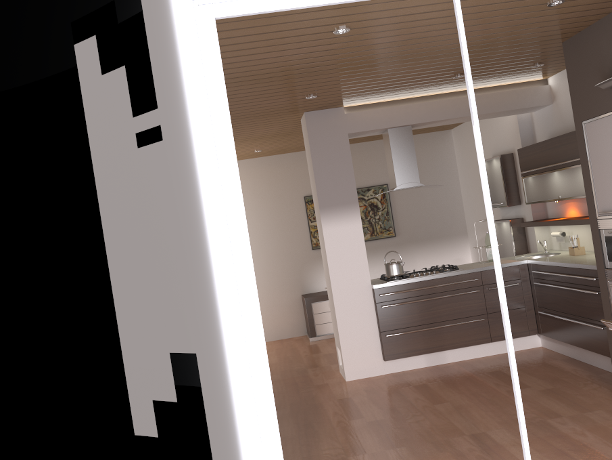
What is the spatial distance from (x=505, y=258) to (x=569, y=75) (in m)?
2.35

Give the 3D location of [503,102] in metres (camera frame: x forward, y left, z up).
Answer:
(6.15, -2.01, 1.30)

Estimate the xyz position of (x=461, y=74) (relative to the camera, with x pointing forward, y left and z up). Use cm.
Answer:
(536, -138, 138)

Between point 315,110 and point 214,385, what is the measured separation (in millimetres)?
4001

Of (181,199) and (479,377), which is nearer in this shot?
(181,199)

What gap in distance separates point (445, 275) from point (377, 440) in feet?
7.24

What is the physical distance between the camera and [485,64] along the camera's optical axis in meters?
5.11

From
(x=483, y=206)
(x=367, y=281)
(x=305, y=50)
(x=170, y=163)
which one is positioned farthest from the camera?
(x=483, y=206)

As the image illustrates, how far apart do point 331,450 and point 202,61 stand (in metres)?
2.89

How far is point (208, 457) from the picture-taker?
242cm

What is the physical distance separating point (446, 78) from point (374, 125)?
2.92ft

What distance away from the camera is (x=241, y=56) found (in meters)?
3.80

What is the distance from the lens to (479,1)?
3480mm

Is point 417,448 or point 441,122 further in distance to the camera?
point 441,122

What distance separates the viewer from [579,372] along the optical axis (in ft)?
16.8

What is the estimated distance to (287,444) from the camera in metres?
4.44

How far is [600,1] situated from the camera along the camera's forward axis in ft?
12.6

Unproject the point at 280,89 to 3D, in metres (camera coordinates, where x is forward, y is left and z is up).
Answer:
(4.86, 0.20, 1.13)

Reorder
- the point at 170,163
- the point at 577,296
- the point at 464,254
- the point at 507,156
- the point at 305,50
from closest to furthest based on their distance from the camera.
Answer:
1. the point at 170,163
2. the point at 305,50
3. the point at 577,296
4. the point at 507,156
5. the point at 464,254

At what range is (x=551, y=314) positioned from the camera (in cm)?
575

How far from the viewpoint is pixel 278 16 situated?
10.5ft

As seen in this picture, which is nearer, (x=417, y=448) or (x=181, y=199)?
(x=181, y=199)

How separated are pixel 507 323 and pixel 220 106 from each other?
1523 mm
